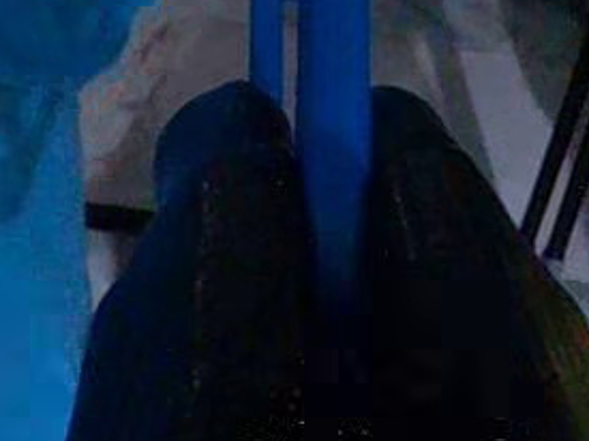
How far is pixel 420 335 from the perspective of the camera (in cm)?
6.6

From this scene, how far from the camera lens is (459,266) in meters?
0.07

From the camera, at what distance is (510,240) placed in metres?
0.07

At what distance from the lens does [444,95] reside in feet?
3.14

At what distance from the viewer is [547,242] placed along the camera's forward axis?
0.82 meters

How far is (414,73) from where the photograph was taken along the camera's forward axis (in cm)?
96.4

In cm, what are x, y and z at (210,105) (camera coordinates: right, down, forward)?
(-0.9, -1.2, 8.9)

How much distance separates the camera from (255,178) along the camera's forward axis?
0.235ft

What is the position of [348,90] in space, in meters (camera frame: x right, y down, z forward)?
(0.005, -0.011, 0.076)

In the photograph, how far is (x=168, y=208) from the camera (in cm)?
7.3

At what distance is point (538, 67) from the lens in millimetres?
996

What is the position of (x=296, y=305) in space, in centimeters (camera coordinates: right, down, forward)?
(0.0, 0.6, 6.7)
